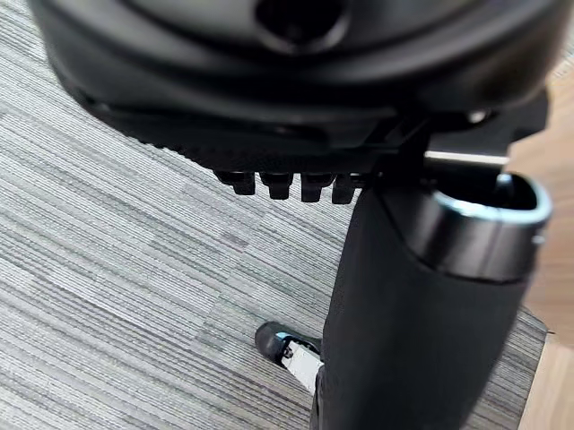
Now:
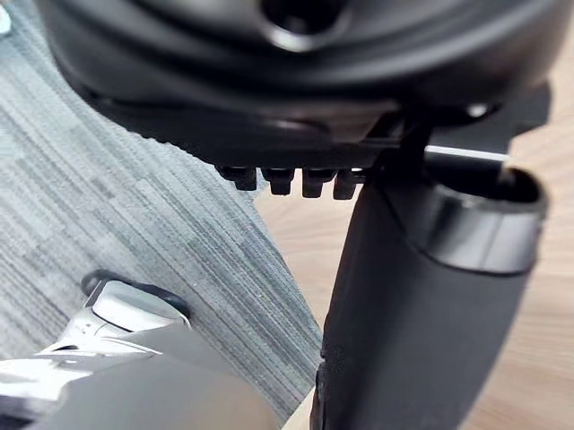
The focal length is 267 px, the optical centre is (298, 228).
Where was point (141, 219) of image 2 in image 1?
[280, 259]
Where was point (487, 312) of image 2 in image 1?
moved
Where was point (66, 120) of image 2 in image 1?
[175, 187]
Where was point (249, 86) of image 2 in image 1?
on the gripper
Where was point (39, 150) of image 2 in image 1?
[166, 227]
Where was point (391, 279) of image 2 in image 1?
on the gripper
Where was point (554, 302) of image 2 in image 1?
out of view
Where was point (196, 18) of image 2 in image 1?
on the gripper
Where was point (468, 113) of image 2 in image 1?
on the gripper
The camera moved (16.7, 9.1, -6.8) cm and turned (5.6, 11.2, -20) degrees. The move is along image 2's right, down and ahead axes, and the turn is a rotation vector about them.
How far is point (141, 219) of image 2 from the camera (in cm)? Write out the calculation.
Same point in image 1: (280, 259)
Lens distortion: small
Corrected for the turn = (280, 259) rotated by (-5.6, -11.2, 20) degrees = (212, 269)
Parallax in x = 212 - 141 = 71 px
Pixels from centre = 212 - 298 = -86 px
Depth = (focal length * move right - pixels from centre * move ahead) / parallax = (267 * 16.7 - (-86) * (-6.8)) / 71 = (4458.9 - 584.8) / 71 = 3874.1 / 71 = 54.6 cm
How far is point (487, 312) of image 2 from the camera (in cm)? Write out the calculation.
Same point in image 1: it moved, so can't triangulate
Depth ≈ 4.4 cm
